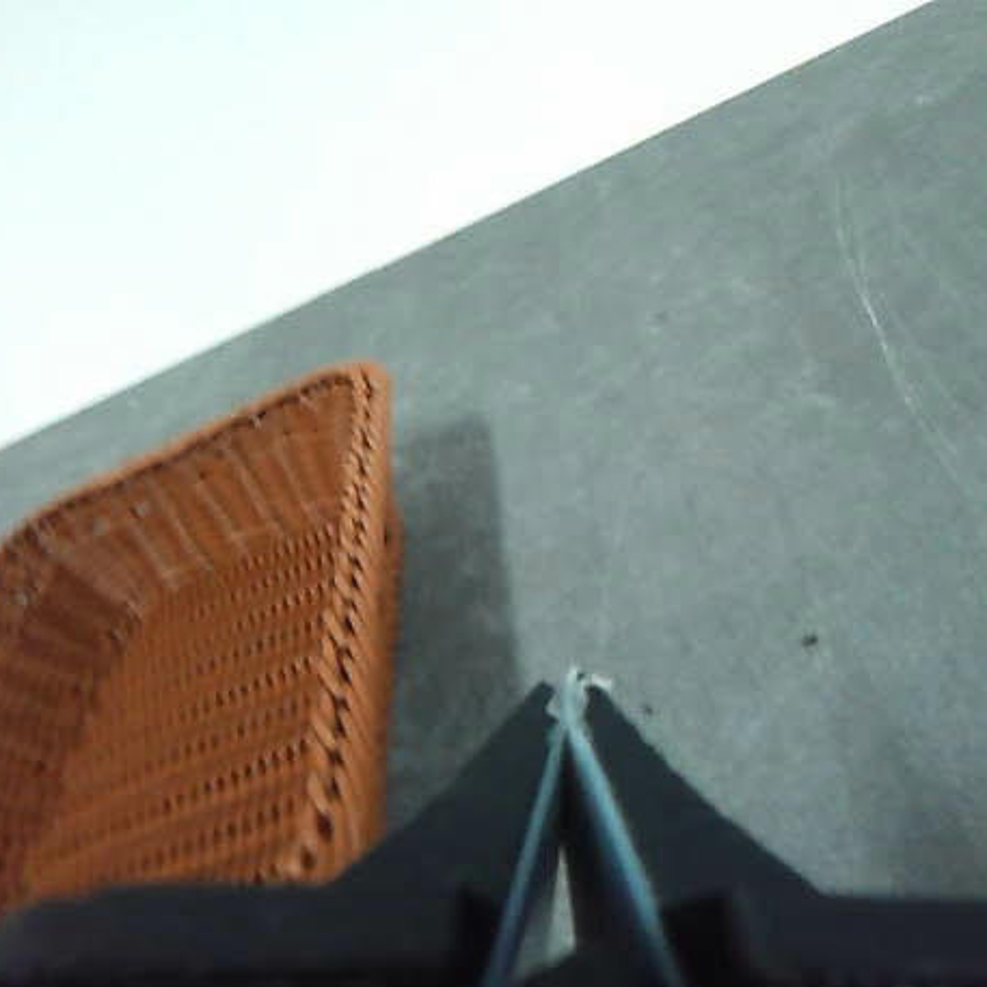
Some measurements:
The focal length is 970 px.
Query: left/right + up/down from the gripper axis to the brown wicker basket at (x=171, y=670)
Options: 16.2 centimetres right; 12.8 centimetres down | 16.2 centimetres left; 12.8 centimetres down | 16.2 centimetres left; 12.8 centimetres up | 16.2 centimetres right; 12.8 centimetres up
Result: 16.2 centimetres left; 12.8 centimetres down
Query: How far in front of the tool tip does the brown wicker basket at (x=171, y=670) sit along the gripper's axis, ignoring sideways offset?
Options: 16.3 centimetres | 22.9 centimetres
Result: 22.9 centimetres
